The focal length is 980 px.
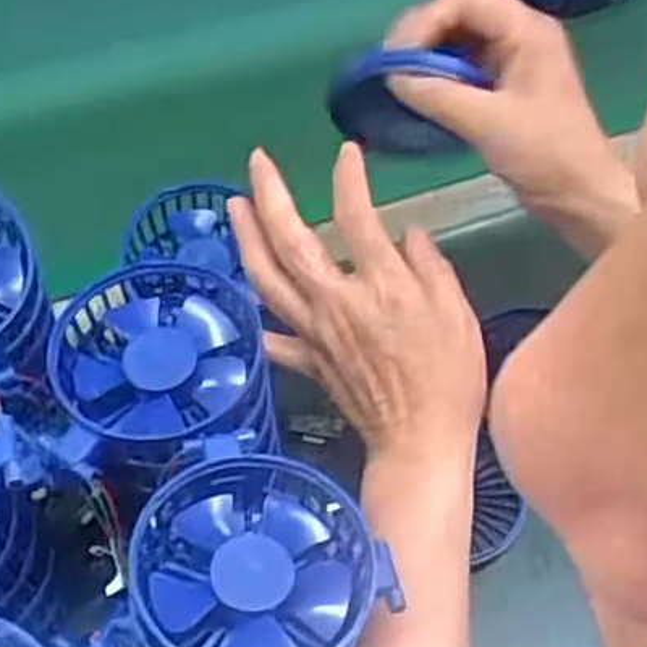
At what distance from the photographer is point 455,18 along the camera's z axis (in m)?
0.491

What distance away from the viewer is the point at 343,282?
0.467m

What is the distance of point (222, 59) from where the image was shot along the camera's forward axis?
2.503 ft

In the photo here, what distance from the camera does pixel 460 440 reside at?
0.454m

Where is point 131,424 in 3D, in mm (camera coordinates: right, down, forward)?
(-81, 43, 412)

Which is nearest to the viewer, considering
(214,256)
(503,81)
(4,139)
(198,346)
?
(198,346)

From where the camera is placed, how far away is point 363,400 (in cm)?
47.2

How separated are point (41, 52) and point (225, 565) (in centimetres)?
51.7

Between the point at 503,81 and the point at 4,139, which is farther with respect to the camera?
the point at 4,139

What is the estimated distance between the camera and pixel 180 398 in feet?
1.354

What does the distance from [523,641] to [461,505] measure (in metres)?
0.108

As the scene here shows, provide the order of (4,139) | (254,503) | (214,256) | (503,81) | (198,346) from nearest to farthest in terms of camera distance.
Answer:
(254,503)
(198,346)
(503,81)
(214,256)
(4,139)

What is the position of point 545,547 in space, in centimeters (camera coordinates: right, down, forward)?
(12.4, 12.5, 53.9)

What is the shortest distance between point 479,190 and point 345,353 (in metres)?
0.248

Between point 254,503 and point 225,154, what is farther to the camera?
point 225,154

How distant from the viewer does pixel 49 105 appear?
0.727 m

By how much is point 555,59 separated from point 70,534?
33.0 cm

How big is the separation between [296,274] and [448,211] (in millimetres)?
231

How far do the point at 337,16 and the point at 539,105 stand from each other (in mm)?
353

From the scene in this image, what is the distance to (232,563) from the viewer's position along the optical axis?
359mm

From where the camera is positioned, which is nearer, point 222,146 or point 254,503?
point 254,503

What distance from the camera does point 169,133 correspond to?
2.465 ft

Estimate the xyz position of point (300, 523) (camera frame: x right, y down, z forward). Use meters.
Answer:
(-0.009, 0.080, 0.387)
